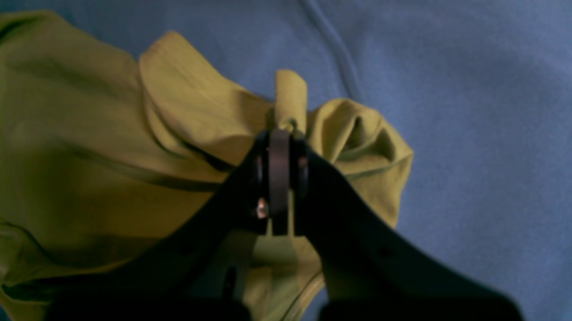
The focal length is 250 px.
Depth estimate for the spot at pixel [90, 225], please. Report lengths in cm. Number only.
15.1

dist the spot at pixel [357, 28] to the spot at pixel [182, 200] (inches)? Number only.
6.2

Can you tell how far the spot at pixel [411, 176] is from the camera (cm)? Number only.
14.7

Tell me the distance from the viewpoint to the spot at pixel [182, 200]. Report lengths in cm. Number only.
14.8

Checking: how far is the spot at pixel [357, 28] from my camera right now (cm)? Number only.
16.1

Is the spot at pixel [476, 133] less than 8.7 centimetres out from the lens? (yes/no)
no

